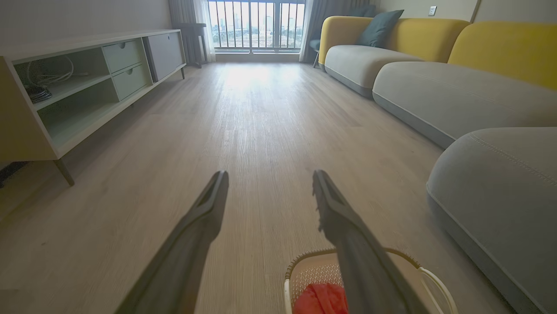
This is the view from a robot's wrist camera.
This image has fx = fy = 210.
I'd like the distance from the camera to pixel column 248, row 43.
3.51 m
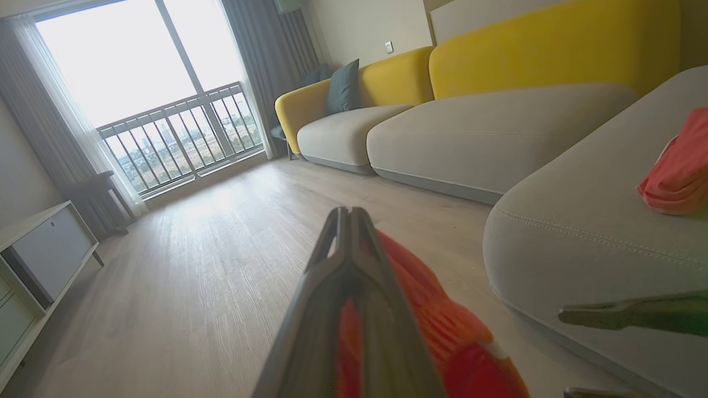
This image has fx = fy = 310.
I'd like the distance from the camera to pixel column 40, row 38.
2.59 m
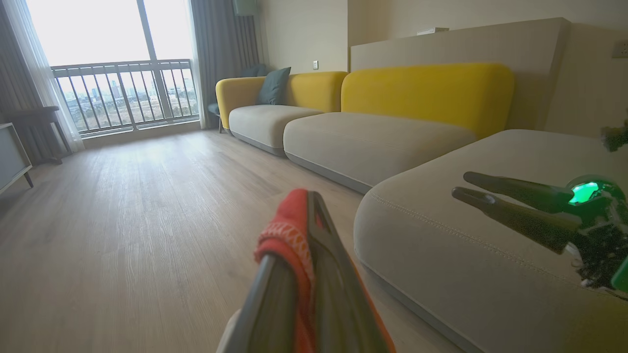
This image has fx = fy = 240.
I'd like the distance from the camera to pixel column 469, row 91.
1.25 m
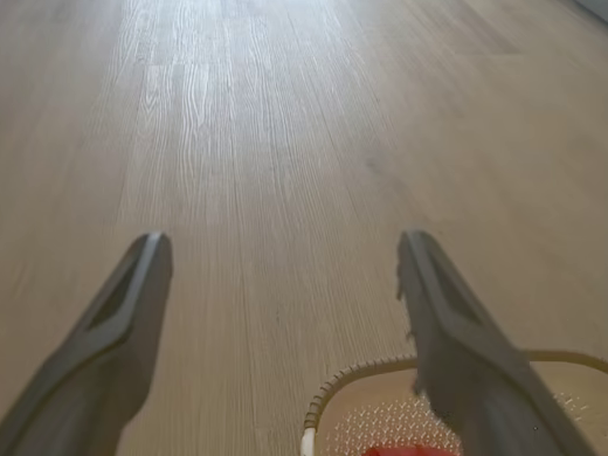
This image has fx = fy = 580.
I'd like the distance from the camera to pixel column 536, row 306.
0.76 m
